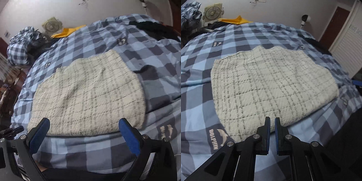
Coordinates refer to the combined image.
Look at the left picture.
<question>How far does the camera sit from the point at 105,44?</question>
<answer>~18.0 inches</answer>
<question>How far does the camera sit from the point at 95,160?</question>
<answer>~7.4 inches</answer>
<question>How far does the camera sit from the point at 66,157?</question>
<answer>~8.7 inches</answer>
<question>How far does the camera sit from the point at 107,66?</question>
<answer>~13.4 inches</answer>
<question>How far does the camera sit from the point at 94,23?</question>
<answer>~26.3 inches</answer>
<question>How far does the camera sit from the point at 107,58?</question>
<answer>~14.2 inches</answer>
